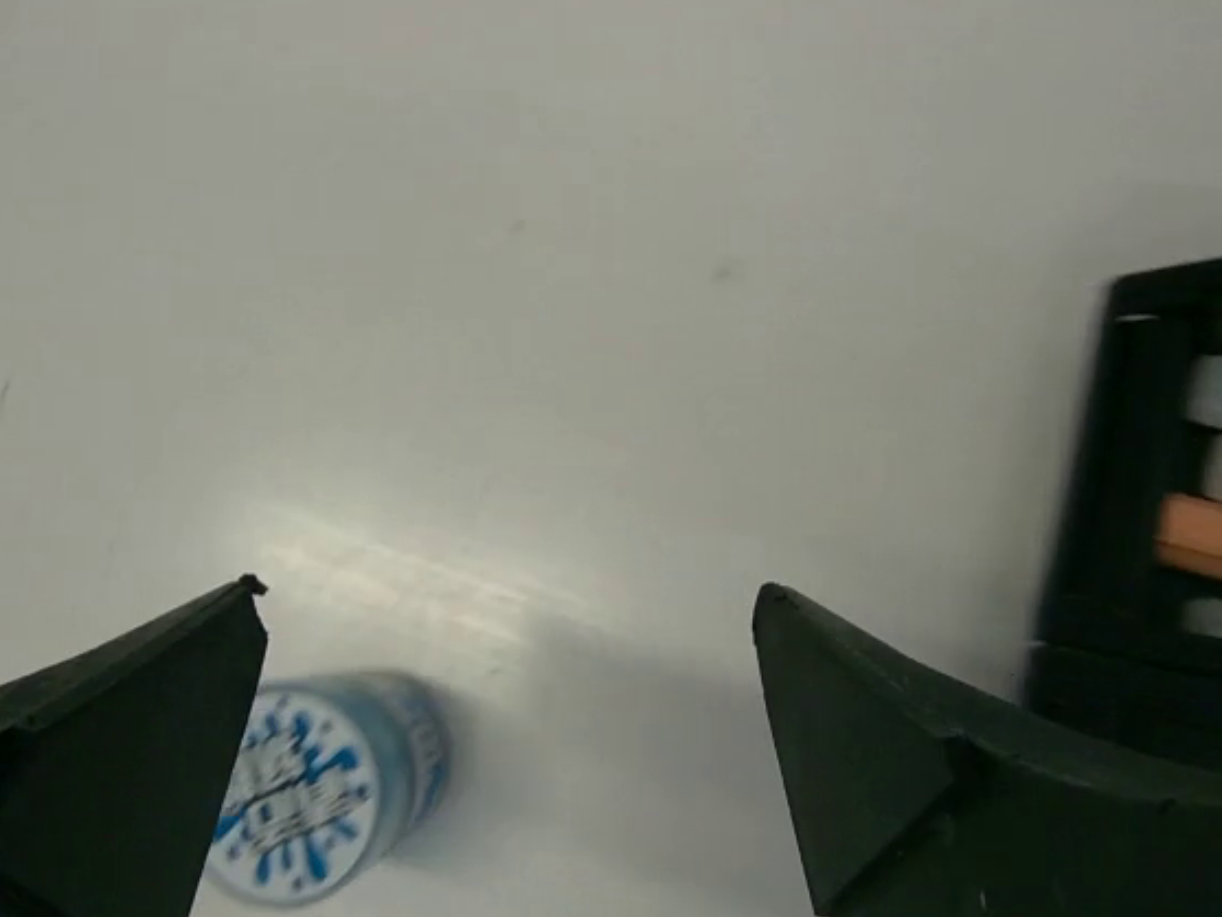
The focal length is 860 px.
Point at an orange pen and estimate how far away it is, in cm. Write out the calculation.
Position in the image: (1190, 531)
Opposite edges: (1189, 496), (1189, 571)
Span in pixels = 571 - 496 = 75 px
True span: about 2.4 cm
Depth = focal length * true span / span in pixels = 860 * 2.4 / 75 = 27.5 cm
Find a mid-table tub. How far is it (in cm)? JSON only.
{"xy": [327, 782], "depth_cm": 24.5}
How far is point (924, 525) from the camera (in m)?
0.30
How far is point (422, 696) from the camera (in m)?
0.31
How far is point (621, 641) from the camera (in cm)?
30.7
